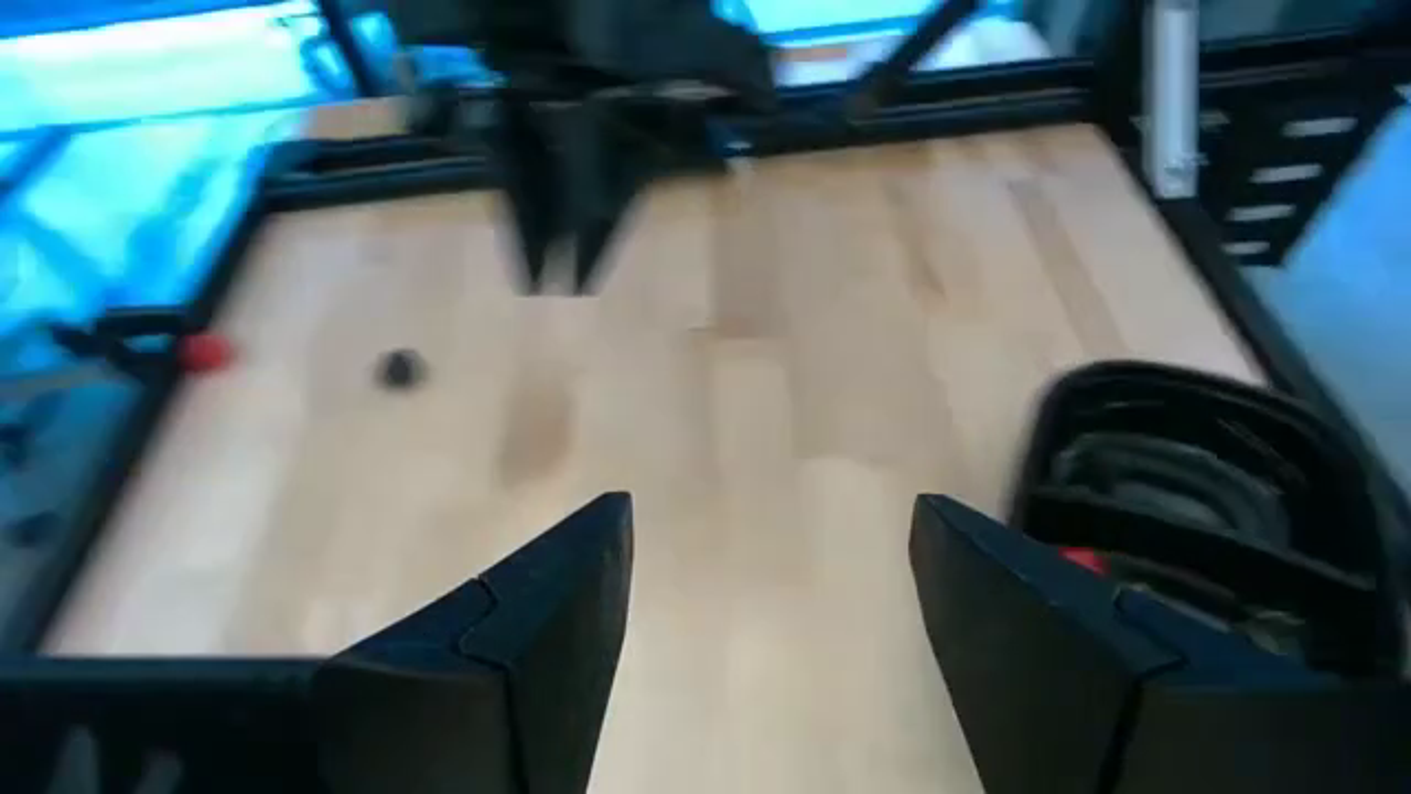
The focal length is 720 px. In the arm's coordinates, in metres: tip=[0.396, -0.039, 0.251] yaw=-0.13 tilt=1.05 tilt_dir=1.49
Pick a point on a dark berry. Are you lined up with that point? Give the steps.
Dark berry: at (397, 369)
Where the gripper would land if lowered straight down: below the image
Error right in the image ~ -0.247 m
Error up in the image ~ 0.275 m
Image right, in the arm's axes = (cos(yaw), sin(yaw)) = (cos(-0.13), sin(-0.13)) = (0.992, -0.130)
Image up, in the arm's axes = (-sin(yaw), cos(yaw)) = (0.130, 0.992)
Move = error right * image right + error up * image up = -0.247 * (0.992, -0.130) + 0.275 * (0.130, 0.992) = (-0.209, 0.305) m
New position = tip + move = (0.396, -0.039) + (-0.209, 0.305) = (0.187, 0.266) m
Length of the move = sqrt((-0.209)**2 + 0.305**2) = 0.370 m
Lined up (within 0.02 m)? 0.370 >= 0.02, so no
